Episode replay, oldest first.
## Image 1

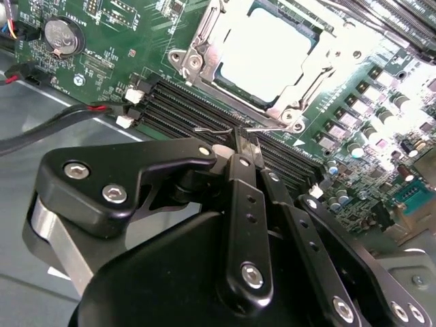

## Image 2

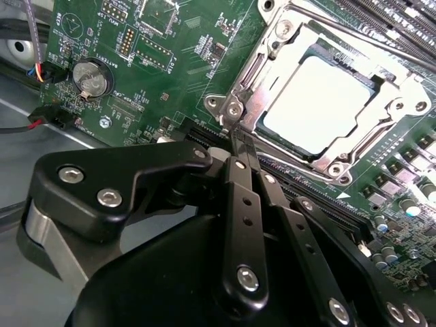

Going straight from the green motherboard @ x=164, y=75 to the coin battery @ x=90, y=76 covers 4.1 centimetres.
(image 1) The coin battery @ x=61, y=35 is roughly 2.3 centimetres across.
